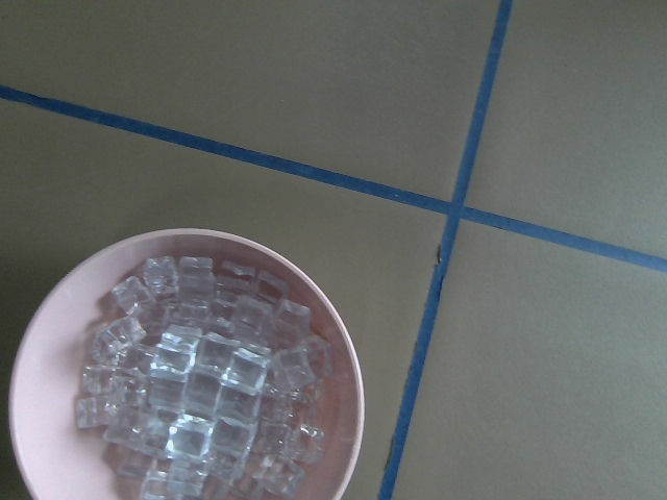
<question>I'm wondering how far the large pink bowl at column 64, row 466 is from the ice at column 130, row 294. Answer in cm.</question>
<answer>approx. 11.4cm</answer>
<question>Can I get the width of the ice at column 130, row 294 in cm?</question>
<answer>approx. 2.2cm</answer>
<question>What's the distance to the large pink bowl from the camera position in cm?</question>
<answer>approx. 30.2cm</answer>
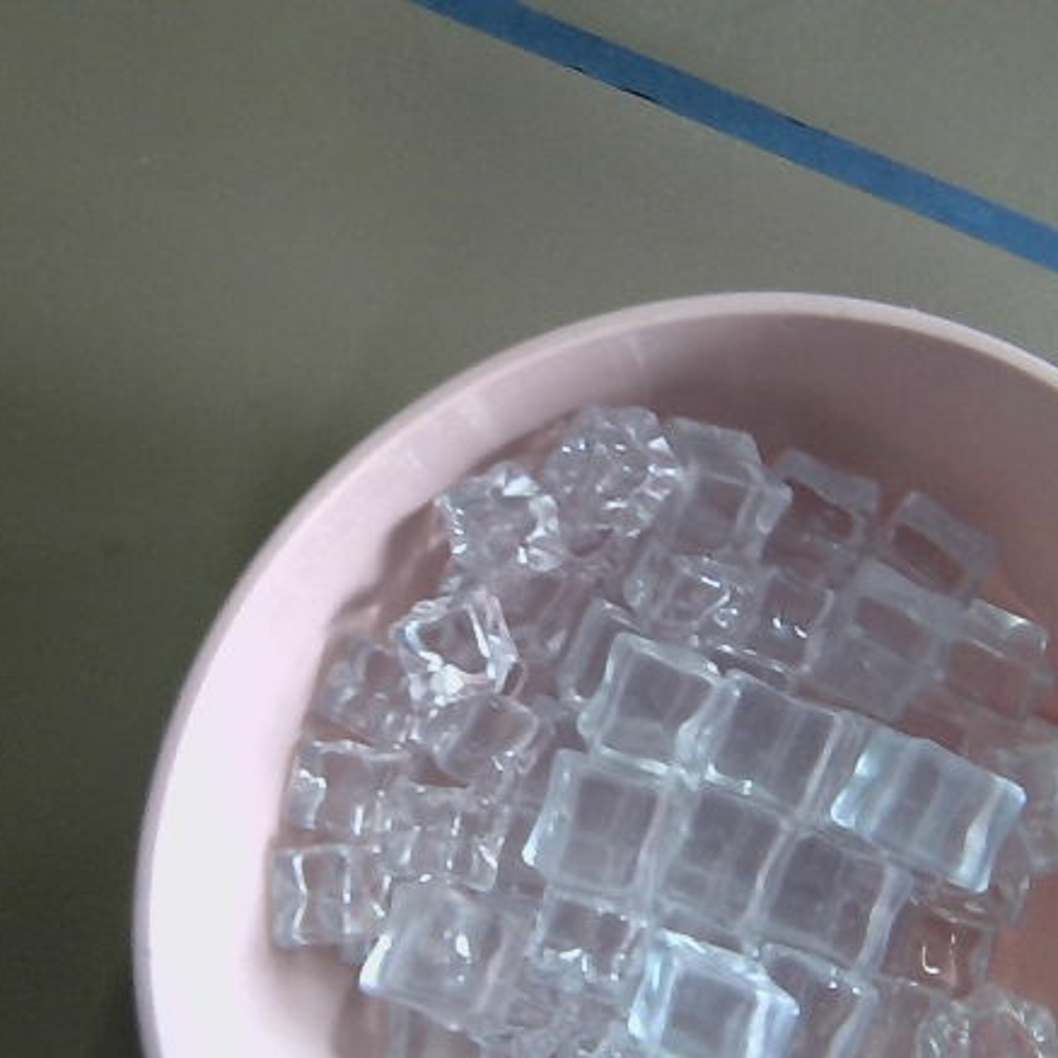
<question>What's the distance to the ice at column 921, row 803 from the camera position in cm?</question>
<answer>approx. 20.0cm</answer>
